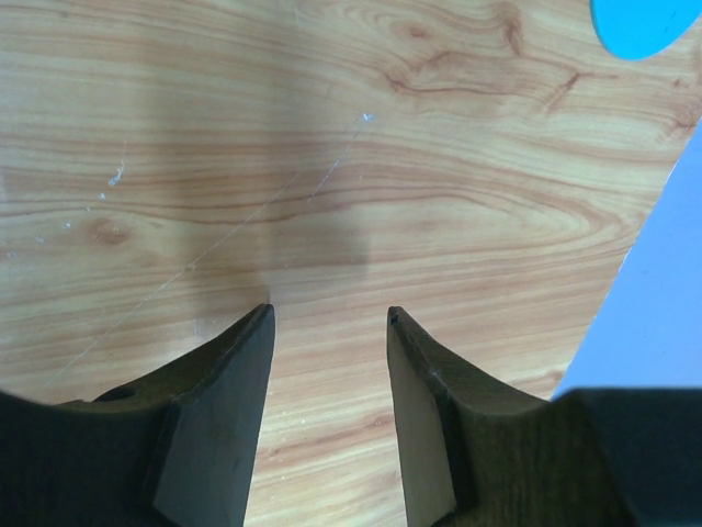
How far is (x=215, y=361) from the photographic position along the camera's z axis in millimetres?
93

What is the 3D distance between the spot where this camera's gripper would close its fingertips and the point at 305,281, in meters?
0.016

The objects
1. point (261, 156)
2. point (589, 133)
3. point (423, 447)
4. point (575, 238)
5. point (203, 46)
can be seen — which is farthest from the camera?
point (575, 238)

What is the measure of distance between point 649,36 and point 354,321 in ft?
0.534

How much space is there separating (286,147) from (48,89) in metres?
0.060

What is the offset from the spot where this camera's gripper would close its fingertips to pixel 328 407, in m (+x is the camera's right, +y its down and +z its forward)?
(-0.003, 0.049, 0.049)

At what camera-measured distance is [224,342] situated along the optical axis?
10.7cm

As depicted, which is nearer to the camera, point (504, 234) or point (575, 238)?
point (504, 234)

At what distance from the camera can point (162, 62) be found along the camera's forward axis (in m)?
0.104

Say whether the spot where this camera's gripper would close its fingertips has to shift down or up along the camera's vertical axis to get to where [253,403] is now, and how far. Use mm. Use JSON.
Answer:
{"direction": "down", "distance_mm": 20}

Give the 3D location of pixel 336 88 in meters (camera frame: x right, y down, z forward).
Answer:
(-0.003, -0.051, 0.126)

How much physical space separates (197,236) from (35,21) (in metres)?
0.063

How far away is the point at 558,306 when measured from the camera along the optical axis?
0.242 meters

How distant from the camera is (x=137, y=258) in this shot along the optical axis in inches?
4.93

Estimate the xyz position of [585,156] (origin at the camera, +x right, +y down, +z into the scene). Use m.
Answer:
(0.106, -0.046, 0.188)

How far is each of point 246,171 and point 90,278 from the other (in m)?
0.054

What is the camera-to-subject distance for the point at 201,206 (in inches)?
4.96

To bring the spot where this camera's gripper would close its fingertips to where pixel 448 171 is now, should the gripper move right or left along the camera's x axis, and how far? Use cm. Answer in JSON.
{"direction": "right", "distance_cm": 4.4}

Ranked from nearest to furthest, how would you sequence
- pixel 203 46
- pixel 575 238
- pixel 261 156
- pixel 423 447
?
pixel 423 447
pixel 203 46
pixel 261 156
pixel 575 238

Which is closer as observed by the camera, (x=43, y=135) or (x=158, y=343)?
(x=43, y=135)

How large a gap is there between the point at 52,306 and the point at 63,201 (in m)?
0.033

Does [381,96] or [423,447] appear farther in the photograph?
[381,96]

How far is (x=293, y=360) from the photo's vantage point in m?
0.173

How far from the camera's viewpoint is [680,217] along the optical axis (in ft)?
0.871

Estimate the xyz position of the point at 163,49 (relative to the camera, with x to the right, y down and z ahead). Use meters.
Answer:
(-0.045, -0.051, 0.103)

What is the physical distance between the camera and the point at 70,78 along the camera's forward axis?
98 millimetres

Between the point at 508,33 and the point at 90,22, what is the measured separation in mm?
123
